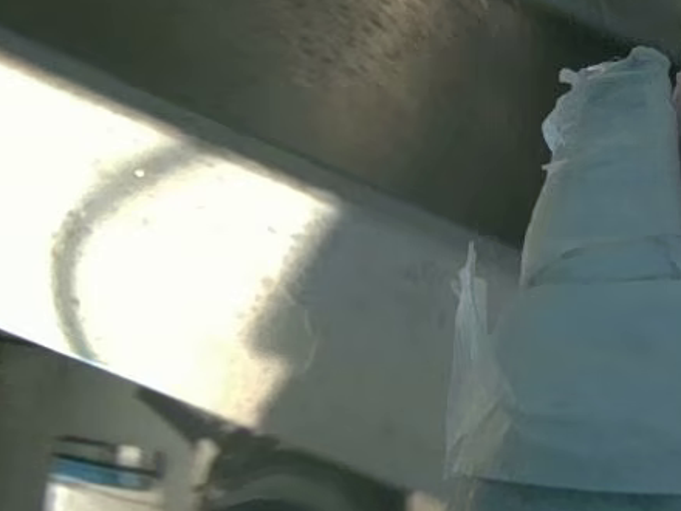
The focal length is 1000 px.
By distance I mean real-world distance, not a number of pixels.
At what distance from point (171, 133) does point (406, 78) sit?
0.096 m

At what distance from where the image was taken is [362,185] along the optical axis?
0.326 metres

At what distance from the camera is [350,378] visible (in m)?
0.346

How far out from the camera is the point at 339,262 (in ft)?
1.081

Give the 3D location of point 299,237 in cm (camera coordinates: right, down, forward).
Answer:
(-1.2, -0.6, 33.0)

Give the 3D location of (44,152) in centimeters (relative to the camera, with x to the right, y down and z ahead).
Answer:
(-8.9, -3.3, 33.8)

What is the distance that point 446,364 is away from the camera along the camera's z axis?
13.05 inches

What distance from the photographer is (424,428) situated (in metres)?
0.342

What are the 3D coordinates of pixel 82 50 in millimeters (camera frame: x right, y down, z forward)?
(-80, -67, 344)

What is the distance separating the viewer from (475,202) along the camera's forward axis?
331mm

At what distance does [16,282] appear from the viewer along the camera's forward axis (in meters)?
0.358

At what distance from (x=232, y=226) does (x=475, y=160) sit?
0.084 meters

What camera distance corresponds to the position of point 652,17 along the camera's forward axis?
0.455 m

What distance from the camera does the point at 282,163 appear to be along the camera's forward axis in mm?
326

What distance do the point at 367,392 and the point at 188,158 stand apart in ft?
0.313

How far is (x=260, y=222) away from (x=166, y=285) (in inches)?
1.57
